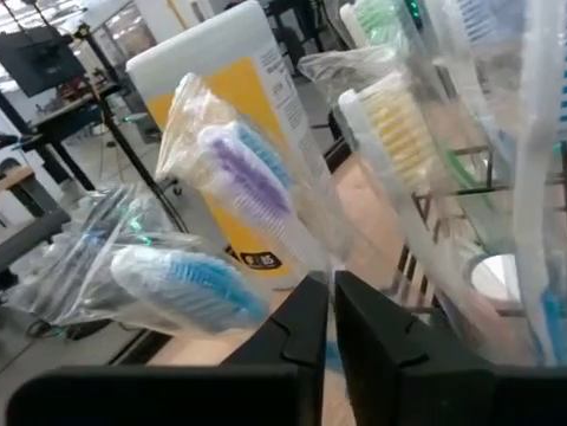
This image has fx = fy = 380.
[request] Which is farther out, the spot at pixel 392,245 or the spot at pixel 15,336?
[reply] the spot at pixel 15,336
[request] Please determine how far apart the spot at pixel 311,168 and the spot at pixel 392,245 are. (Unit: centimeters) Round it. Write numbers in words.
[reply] ten centimetres
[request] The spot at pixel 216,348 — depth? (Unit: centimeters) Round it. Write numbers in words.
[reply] thirty-one centimetres
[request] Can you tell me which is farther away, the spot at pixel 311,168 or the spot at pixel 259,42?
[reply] the spot at pixel 311,168
